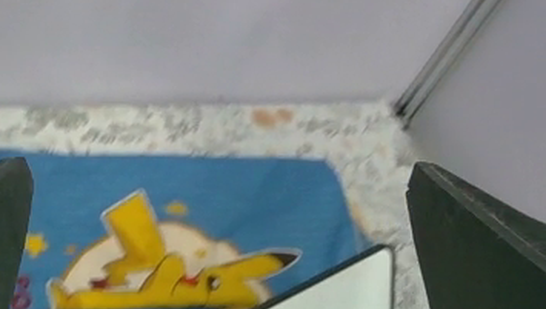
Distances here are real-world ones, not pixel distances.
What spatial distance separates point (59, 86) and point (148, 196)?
185 mm

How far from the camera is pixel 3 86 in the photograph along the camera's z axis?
0.791m

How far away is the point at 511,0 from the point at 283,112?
374 millimetres

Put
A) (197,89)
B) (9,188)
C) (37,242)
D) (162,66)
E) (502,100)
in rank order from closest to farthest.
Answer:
(9,188), (37,242), (162,66), (197,89), (502,100)

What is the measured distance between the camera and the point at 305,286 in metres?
0.570

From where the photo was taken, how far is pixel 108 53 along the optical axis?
0.813 m

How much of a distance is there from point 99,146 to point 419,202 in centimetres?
73.1

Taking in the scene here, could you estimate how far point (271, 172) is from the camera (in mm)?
894

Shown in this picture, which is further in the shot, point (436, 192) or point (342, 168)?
point (342, 168)

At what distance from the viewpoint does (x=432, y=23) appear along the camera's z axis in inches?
40.15

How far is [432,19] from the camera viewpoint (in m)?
1.010

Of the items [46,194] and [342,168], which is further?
[342,168]

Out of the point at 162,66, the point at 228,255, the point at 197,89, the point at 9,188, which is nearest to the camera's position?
the point at 9,188

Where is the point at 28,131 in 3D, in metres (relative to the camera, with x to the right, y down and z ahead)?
(-0.303, -0.029, 0.800)

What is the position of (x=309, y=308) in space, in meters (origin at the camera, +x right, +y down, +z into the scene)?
(0.030, 0.129, 0.578)

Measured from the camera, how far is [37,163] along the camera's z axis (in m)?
0.755

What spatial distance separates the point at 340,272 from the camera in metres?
0.597

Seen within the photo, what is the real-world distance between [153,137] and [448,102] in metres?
0.499

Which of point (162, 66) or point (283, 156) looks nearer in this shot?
point (162, 66)

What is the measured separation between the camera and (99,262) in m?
0.711

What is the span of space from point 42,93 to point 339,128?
451mm

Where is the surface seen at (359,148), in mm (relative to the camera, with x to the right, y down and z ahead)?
(129, -11, 1026)

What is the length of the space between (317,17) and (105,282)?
0.454m
